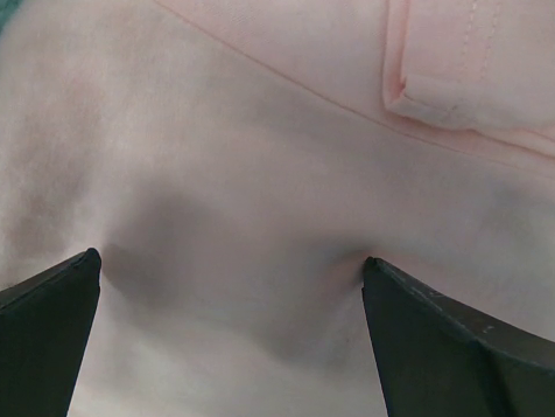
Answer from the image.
Q: Estimate depth: pixel column 98, row 179.
A: 0.148 m
Q: Seen from the camera, which is farther off, pixel column 494, row 252 or pixel column 479, row 338?
A: pixel column 494, row 252
Q: Please tell me the depth of pixel column 20, row 343 as seen from the camera.
A: 0.095 m
Q: Please give distance of pixel column 501, row 147 from pixel column 33, row 123.
A: 0.148 m
Q: In three-dimensional space, how far apart are pixel column 494, row 252 and pixel column 98, row 179?
A: 0.132 m
Q: what is distance of pixel column 33, row 123 to the camera
A: 0.143 m
Q: Tell me if pixel column 245, row 289 is nearer to the camera than 0.074 m. (yes/no)
A: no
